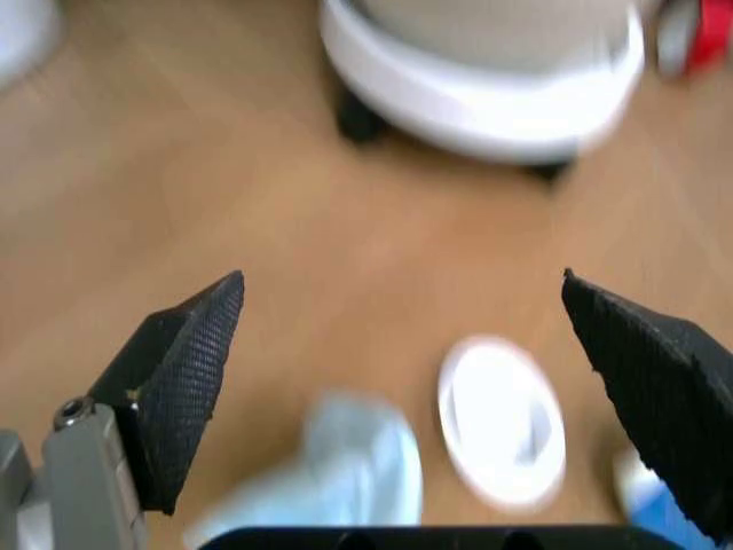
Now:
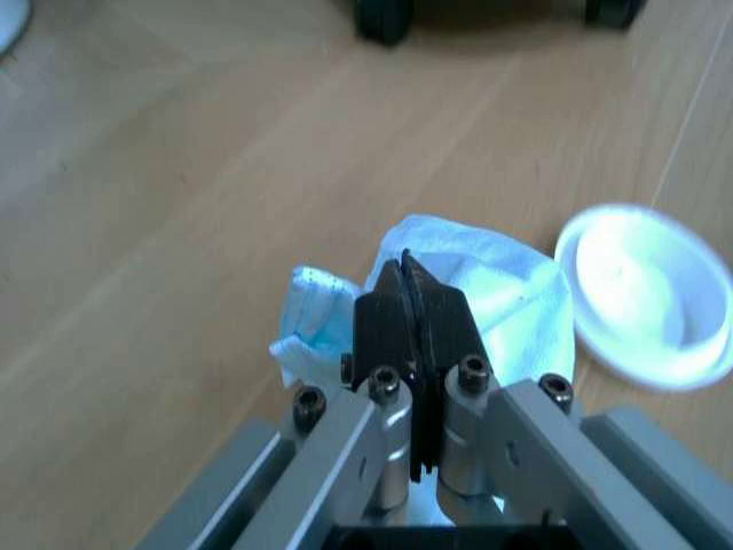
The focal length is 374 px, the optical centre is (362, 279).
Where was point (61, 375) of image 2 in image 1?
[51, 364]
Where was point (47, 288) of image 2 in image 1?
[49, 286]
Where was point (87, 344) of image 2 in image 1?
[76, 343]
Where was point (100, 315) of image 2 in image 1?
[90, 321]
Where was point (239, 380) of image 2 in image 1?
hidden
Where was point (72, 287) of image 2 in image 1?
[70, 290]
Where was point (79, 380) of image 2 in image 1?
[66, 373]
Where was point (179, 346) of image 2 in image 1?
hidden
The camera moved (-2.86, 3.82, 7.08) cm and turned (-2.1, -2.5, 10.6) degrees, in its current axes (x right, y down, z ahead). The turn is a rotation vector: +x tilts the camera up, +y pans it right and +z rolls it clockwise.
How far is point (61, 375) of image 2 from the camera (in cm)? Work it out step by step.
Same point in image 1: (51, 364)
Lens distortion: small, but non-square pixels can throw off triangulation
Depth: about 24.5 cm
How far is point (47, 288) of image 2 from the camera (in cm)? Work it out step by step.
Same point in image 1: (49, 286)
Lens distortion: small
Corrected for the turn = (49, 286) rotated by (2.1, 2.5, -10.6) degrees = (82, 326)
Shift in y = 326 - 288 = 38 px
Pixels from centre = 326 - 279 = 47 px
Depth = (focal length * move down - pixels from centre * move ahead) / shift = (374 * 3.82 - 47 * 7.08) / 38 = (1428.68 - 332.76) / 38 = 1095.92 / 38 = 28.8 cm
